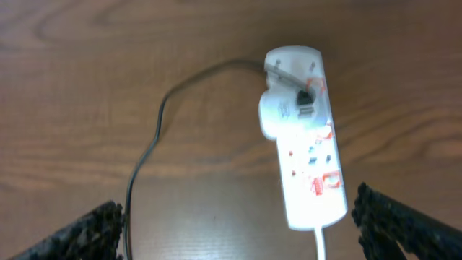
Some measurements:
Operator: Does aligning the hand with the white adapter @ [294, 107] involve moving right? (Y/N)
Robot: Y
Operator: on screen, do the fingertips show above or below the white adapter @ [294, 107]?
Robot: below
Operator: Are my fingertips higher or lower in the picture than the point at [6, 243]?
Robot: higher
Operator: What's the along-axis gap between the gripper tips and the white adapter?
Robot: 0.150 metres
